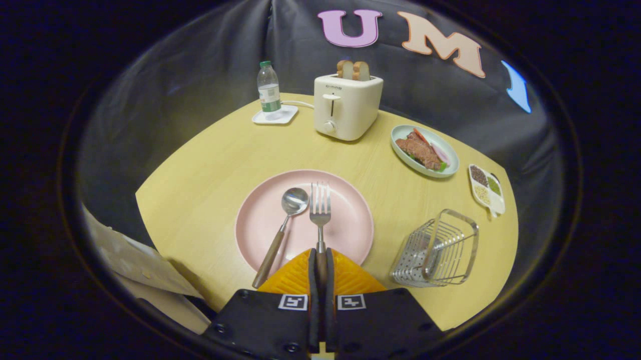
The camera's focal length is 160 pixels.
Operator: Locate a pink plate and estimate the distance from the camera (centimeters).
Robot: [260, 220], 25.6 centimeters
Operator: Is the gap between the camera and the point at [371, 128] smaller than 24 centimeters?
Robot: no
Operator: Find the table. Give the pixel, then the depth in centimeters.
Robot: [200, 170], 34.3 centimeters
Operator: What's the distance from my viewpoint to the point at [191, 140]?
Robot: about 43.9 centimeters
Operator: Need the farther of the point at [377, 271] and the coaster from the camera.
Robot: the coaster
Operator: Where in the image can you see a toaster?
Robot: [347, 108]
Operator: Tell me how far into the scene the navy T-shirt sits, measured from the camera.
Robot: not visible
